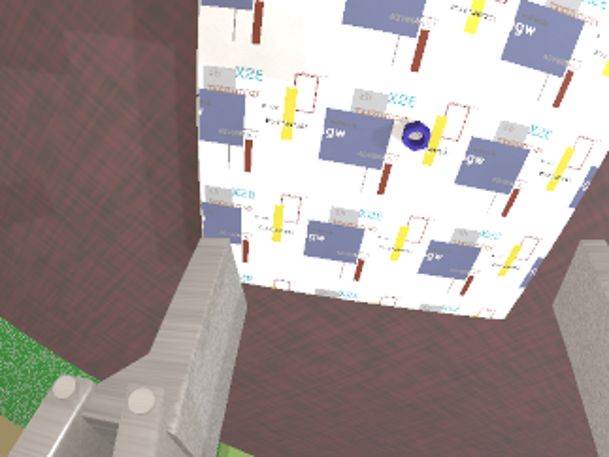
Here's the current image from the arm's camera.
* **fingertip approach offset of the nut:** 80 mm
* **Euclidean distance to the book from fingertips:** 91 mm
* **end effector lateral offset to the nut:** 10 mm right
